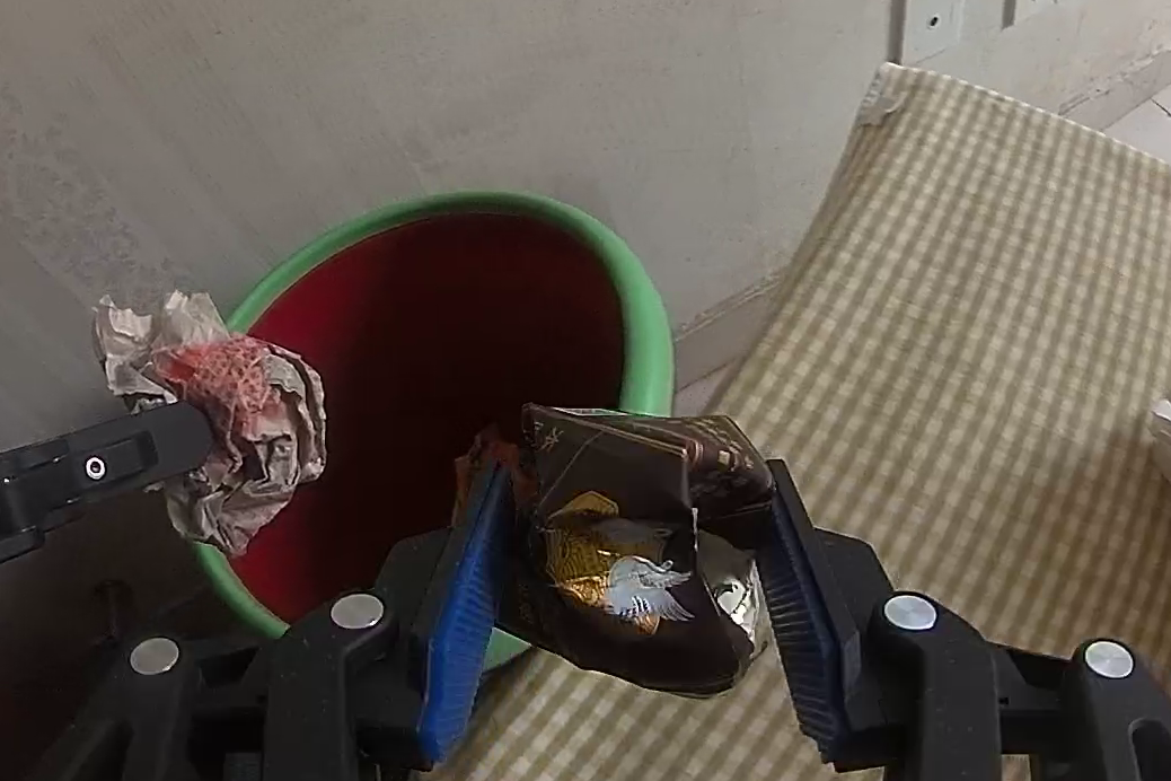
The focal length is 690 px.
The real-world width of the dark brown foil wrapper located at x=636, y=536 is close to 4 centimetres.
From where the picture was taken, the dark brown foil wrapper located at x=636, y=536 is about 10 centimetres away.
